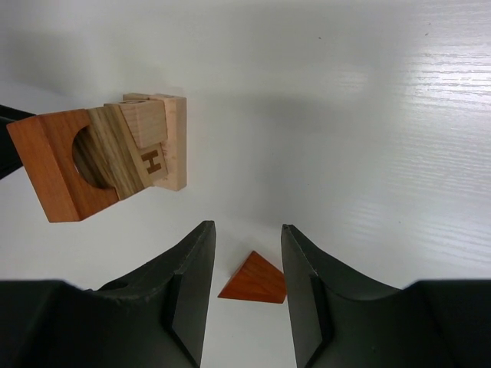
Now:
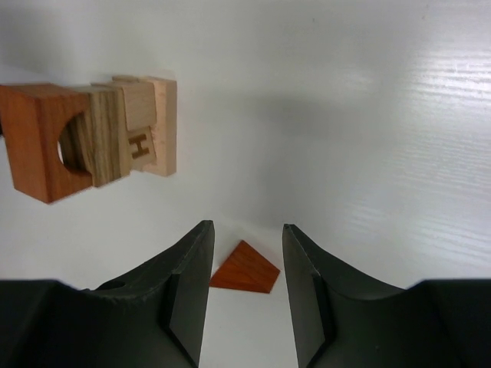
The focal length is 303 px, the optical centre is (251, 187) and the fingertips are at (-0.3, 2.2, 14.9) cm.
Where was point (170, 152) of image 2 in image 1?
[181, 167]
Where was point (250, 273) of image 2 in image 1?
[263, 283]
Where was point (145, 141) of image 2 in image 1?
[157, 157]
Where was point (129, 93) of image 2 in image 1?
[141, 111]
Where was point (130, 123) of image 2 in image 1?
[143, 140]
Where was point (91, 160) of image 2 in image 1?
[108, 172]
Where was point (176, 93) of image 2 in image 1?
[186, 109]
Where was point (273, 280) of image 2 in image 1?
[285, 289]
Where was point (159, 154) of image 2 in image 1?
[171, 169]
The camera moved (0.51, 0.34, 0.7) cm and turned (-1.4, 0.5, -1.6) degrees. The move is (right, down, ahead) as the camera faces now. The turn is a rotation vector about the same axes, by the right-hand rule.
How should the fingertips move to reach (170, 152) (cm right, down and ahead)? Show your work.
Same point in image 1: (181, 167)
Lens distortion: small
Corrected for the turn = (181, 167) rotated by (1.4, -0.5, 1.6) degrees = (179, 158)
Disparity in x = 179 - 170 = 9 px, too small to triangulate
Depth ≈ 24.1 cm
Right of the camera = (x - centre x) · depth / focal length = (170 - 251) · 24.1 / 303 = -6.4 cm
Down from the camera = (y - centre y) · depth / focal length = (152 - 187) · 24.1 / 303 = -2.8 cm
Offset = (right, down, depth) - fingertips = (-6.4, -2.8, 24.1) - (-0.3, 2.2, 14.9) = (-6.1, -5.0, 9.2) cm
Between the fingers? no
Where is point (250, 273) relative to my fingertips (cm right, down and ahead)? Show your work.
Same point in image 1: (263, 283)
Lens distortion: small
Corrected for the turn = (263, 283) rotated by (1.4, -0.5, 1.6) degrees = (258, 275)
Disparity in x = 258 - 250 = 8 px, too small to triangulate
Depth ≈ 23.0 cm
Right of the camera = (x - centre x) · depth / focal length = (250 - 251) · 23.0 / 303 = -0.1 cm
Down from the camera = (y - centre y) · depth / focal length = (273 - 187) · 23.0 / 303 = 6.5 cm
Offset = (right, down, depth) - fingertips = (-0.1, 6.5, 23.0) - (-0.3, 2.2, 14.9) = (0.2, 4.3, 8.1) cm
Between the fingers? no
